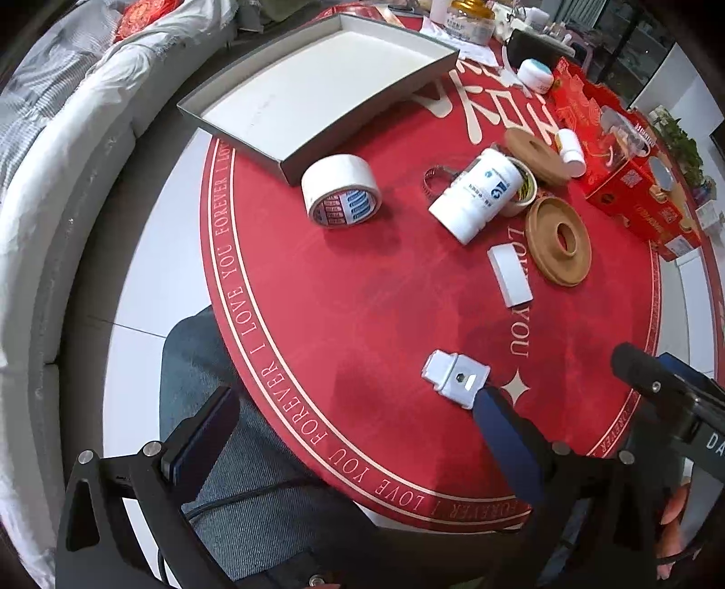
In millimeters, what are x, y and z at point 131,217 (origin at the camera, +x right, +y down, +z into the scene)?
(-752, -309, 671)

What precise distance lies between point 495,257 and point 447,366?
94 mm

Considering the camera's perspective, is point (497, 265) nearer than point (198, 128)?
Yes

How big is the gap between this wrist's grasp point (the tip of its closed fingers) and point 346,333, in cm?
6.1

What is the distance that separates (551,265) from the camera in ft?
0.64

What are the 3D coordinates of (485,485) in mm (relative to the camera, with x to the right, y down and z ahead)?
(99, 134, 164)

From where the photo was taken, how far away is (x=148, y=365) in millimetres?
585

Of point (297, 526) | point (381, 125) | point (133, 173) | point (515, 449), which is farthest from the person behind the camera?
point (133, 173)

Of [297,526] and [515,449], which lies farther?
[297,526]

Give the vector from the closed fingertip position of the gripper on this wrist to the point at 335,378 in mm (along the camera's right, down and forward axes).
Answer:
(-14, 11, 51)

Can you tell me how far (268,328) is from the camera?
0.19 metres

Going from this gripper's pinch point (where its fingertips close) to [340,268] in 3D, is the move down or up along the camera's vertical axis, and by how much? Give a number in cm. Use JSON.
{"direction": "up", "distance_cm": 6.4}

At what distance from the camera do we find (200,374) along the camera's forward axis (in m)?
0.17

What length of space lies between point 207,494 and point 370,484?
0.363 feet

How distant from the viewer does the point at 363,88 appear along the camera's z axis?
0.25m

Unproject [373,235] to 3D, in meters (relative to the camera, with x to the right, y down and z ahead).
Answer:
(0.013, -0.056, 0.205)

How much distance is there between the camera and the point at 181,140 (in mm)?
746

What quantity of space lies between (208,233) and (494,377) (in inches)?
9.97

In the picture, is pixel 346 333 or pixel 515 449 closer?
pixel 515 449

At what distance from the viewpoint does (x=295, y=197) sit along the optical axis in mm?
212

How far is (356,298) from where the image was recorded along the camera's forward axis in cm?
19.4

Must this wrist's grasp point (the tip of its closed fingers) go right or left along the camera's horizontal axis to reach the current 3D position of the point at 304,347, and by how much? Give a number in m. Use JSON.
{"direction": "left", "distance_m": 0.035}

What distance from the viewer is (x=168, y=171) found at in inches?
28.09

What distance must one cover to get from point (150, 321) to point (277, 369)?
2.186 ft

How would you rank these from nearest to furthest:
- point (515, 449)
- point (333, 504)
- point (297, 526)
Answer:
point (515, 449)
point (297, 526)
point (333, 504)

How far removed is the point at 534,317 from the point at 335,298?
160 mm

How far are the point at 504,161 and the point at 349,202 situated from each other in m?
0.11
